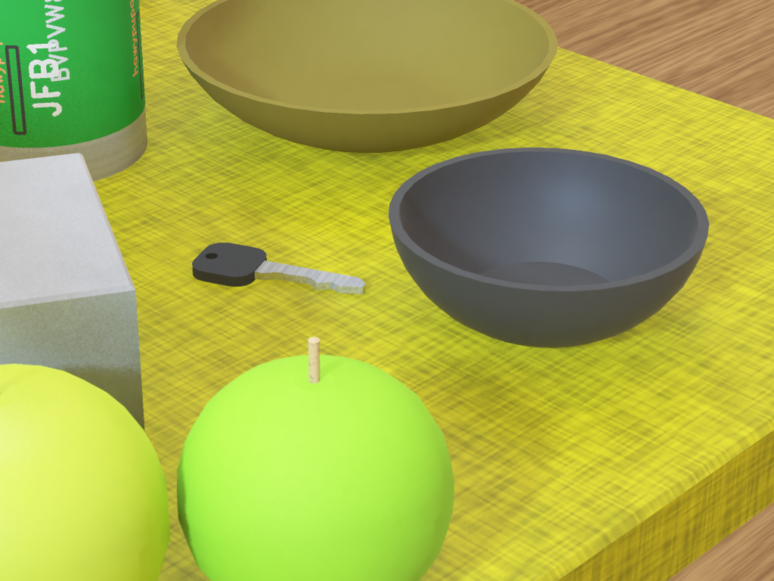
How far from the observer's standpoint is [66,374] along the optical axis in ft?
1.305

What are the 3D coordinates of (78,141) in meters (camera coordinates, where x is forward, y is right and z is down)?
(0.608, -0.102, -0.049)

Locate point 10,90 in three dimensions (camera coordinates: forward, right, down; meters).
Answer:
(0.595, -0.121, -0.065)

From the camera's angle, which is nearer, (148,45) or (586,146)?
(586,146)

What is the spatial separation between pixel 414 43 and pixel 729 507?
0.273 m

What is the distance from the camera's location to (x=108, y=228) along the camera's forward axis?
45.2cm

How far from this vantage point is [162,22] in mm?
748

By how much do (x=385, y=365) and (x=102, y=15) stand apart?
16.3cm

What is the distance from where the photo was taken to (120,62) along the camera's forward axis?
60.8cm

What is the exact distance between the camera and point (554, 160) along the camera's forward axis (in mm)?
565

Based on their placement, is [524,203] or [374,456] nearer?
[374,456]

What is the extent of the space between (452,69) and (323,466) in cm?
32.9

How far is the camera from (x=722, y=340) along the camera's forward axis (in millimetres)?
529

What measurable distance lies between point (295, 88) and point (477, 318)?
7.93 inches

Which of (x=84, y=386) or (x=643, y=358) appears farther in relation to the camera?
(x=643, y=358)

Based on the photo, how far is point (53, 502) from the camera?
36.7 centimetres

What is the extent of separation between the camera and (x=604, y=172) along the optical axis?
56.1 cm
